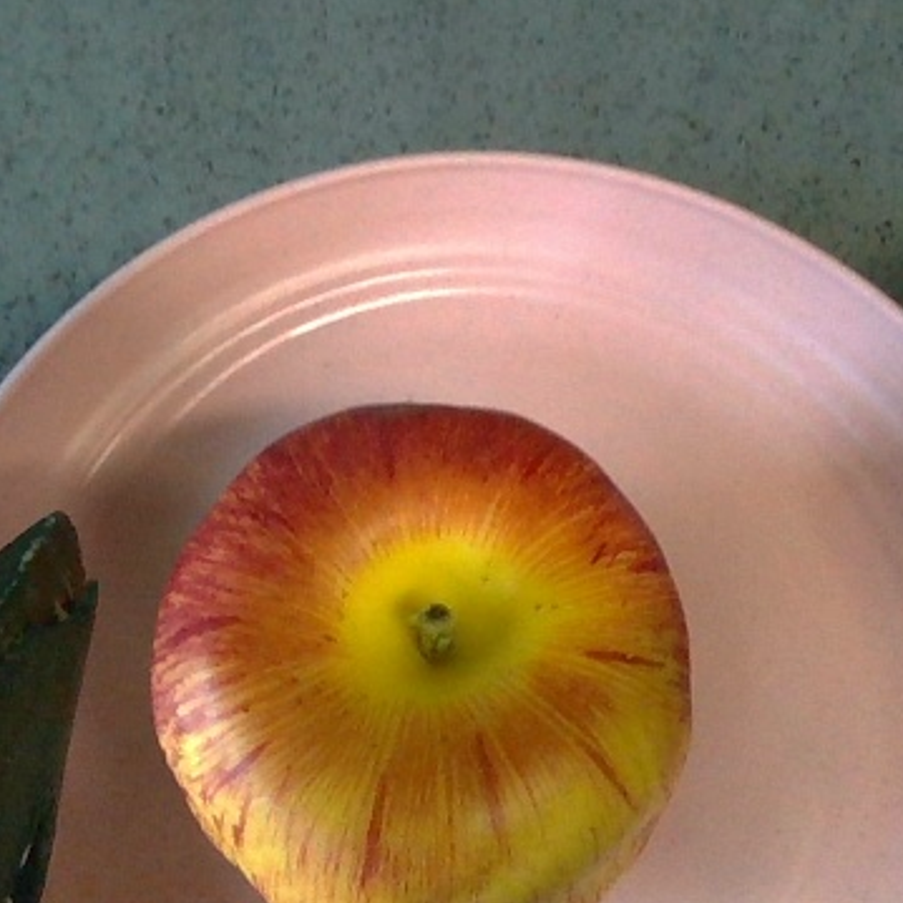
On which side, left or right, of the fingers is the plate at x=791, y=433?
right
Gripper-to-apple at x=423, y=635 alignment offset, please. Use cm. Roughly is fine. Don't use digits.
one centimetre left, two centimetres down
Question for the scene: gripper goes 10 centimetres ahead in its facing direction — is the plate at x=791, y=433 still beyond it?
no
